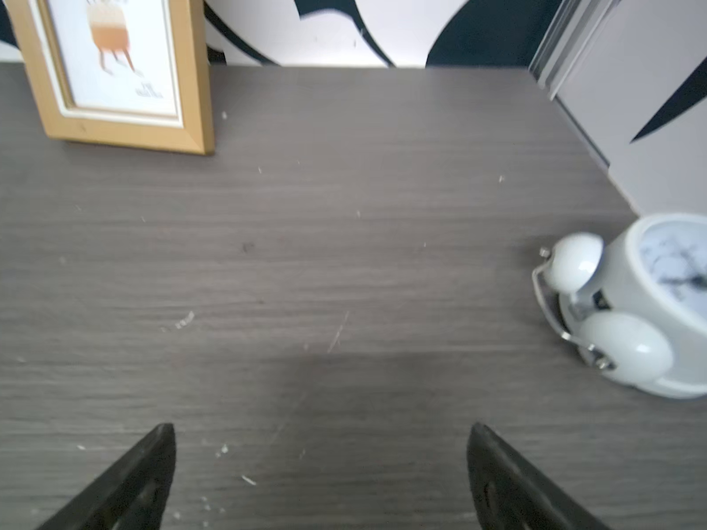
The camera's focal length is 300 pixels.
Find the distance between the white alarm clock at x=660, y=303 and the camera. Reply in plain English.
The white alarm clock at x=660, y=303 appears at a camera distance of 15.3 centimetres.
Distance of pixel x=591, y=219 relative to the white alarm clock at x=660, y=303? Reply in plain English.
The white alarm clock at x=660, y=303 and pixel x=591, y=219 sit about 11.1 centimetres from each other.
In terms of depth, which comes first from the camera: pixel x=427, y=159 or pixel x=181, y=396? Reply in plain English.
Between pixel x=427, y=159 and pixel x=181, y=396, the one that comes first in depth is pixel x=181, y=396.
